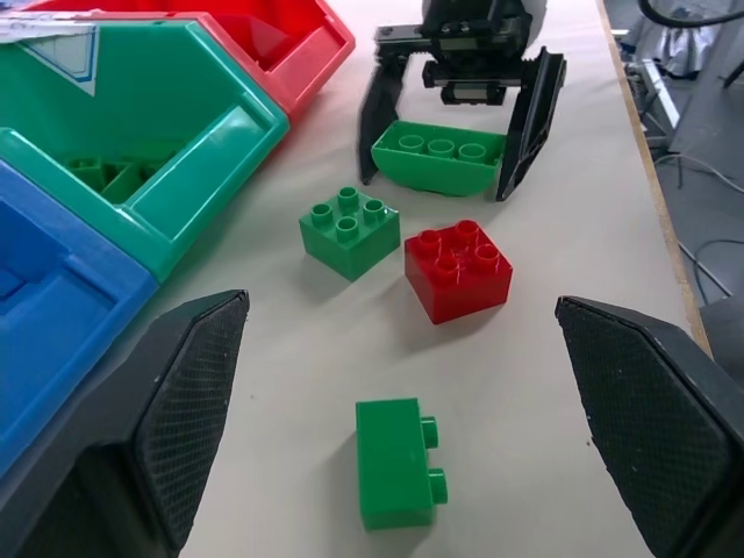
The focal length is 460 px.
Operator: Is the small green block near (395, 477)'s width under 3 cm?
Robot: yes
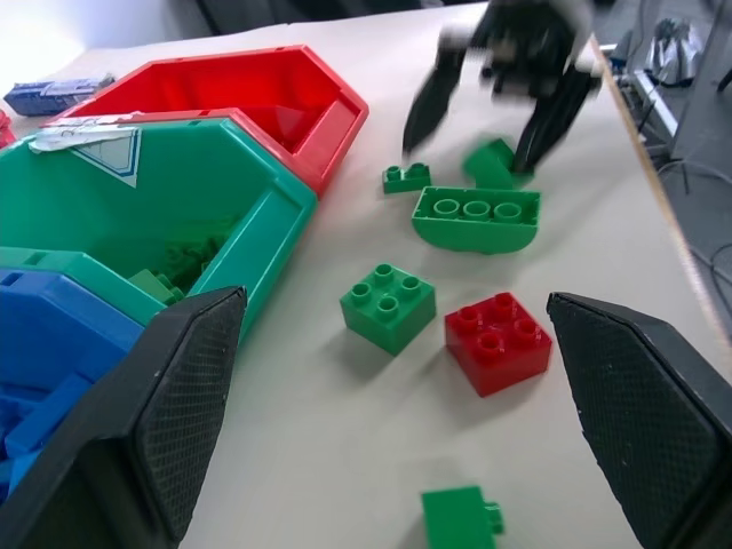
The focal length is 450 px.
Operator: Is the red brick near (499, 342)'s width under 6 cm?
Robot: yes
